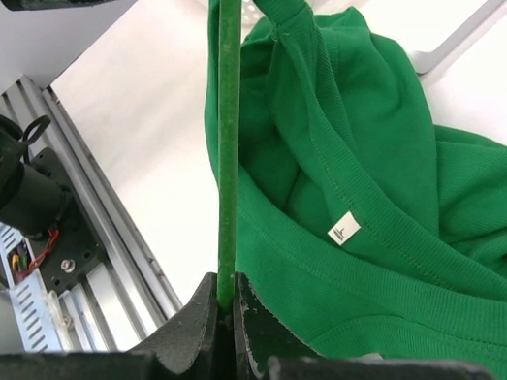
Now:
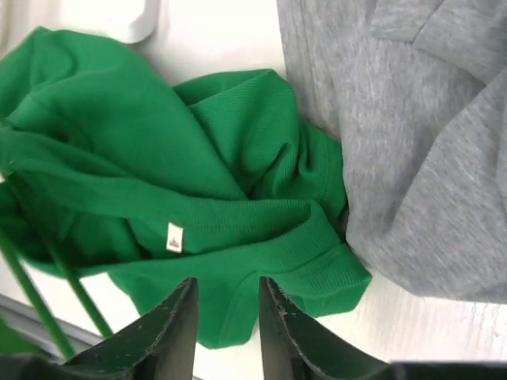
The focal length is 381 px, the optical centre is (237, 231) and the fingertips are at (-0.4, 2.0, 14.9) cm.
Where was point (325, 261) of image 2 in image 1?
[505, 356]
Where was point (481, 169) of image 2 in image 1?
out of view
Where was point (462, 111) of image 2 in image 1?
out of view
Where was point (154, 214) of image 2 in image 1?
[338, 193]
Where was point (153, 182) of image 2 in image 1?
[364, 167]
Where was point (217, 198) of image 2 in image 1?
[420, 223]
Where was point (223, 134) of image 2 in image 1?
[454, 178]
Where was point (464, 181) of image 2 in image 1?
out of view
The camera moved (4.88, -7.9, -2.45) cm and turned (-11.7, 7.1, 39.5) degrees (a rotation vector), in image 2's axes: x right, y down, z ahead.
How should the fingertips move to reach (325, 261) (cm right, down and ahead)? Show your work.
Same point in image 1: (505, 356)
Lens distortion: small
Corrected for the turn = (505, 356) rotated by (11.7, -7.1, -39.5) degrees = (435, 107)
Disparity in y = 107 − 261 = -154 px
Pixels from centre = 107 − 231 = -124 px
Depth = (focal length × move down − pixels from centre × move ahead) ÷ disparity = (381 × (-7.9) − (-124) × (-2.45)) ÷ (-154) = (-3009.9 − 303.8) ÷ (-154) = -3313.7 ÷ (-154) = 21.5 cm
Right of the camera = (x − centre x) × depth ÷ focal length = (325 − 237) × 21.5 ÷ 381 = 5.0 cm
Down from the camera = (y − centre y) × depth ÷ focal length = (261 − 231) × 21.5 ÷ 381 = 1.7 cm
Offset = (right, down, depth) − fingertips = (5.0, 1.7, 21.5) − (-0.4, 2.0, 14.9) = (5.4, -0.3, 6.6) cm
Would the fingertips close on that exact spot? no
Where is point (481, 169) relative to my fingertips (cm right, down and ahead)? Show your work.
Same point in image 1: out of view, so can't triangulate
Depth by eye ≈ 17.6 cm
Right of the camera = (x − centre x) × depth ÷ focal length = (481 − 237) × 17.6 ÷ 381 = 11.3 cm
Down from the camera = (y − centre y) × depth ÷ focal length = (169 − 231) × 17.6 ÷ 381 = -2.9 cm
Offset = (right, down, depth) − fingertips = (11.3, -2.9, 17.6) − (-0.4, 2.0, 14.9) = (11.7, -4.9, 2.7) cm
Would the fingertips close on that exact spot? no
